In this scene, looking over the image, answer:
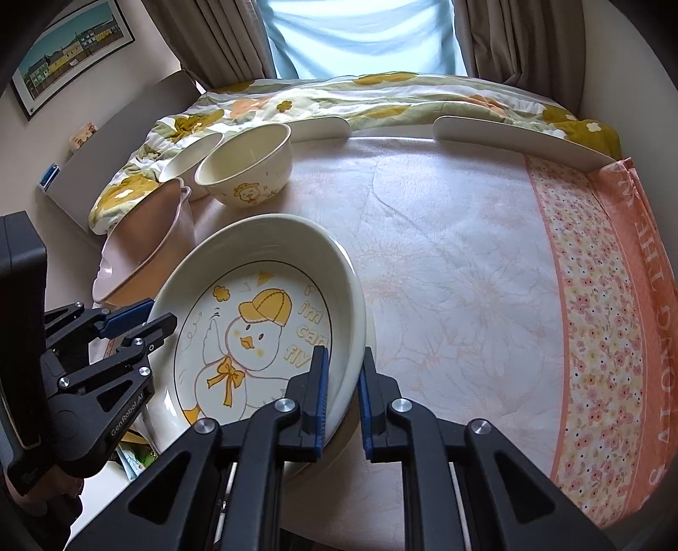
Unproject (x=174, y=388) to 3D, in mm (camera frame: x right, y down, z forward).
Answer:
(-123, 74, 154)

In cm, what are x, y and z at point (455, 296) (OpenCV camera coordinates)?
(8.2, 0.6, 17.1)

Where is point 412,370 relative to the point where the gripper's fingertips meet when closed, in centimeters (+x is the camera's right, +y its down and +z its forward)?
(4.5, 1.5, 2.5)

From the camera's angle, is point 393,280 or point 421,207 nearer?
point 393,280

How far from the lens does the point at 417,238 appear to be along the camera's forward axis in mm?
202

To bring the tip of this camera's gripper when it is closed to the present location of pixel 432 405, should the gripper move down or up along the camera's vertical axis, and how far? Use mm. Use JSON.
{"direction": "down", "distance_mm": 35}

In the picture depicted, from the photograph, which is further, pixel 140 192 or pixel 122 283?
pixel 140 192

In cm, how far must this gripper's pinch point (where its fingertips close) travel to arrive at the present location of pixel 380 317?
5.7

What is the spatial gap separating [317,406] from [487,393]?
0.386 feet

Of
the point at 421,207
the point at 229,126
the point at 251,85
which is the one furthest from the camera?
the point at 251,85

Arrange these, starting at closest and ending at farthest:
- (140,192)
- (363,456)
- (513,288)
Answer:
1. (363,456)
2. (513,288)
3. (140,192)

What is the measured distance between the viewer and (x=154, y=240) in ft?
0.922

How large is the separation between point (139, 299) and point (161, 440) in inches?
5.78

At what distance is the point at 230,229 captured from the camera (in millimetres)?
174

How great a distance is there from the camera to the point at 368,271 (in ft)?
0.647

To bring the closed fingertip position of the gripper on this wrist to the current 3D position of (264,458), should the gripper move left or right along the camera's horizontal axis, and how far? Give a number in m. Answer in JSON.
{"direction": "left", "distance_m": 0.020}

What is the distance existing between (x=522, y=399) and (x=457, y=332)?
2.63 inches

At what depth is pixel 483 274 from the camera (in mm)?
174

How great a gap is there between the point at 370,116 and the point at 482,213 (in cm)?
49.5

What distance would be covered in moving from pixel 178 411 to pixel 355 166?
286mm

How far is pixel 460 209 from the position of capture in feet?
0.681

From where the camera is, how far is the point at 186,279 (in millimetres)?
182

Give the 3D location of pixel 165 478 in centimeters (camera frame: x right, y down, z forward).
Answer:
(-4.7, 5.1, 4.4)

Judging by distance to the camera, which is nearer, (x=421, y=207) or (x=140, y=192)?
(x=421, y=207)

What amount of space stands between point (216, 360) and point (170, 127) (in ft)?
4.070

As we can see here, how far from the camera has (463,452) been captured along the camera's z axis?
60mm

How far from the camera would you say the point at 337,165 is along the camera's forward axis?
27.4 centimetres
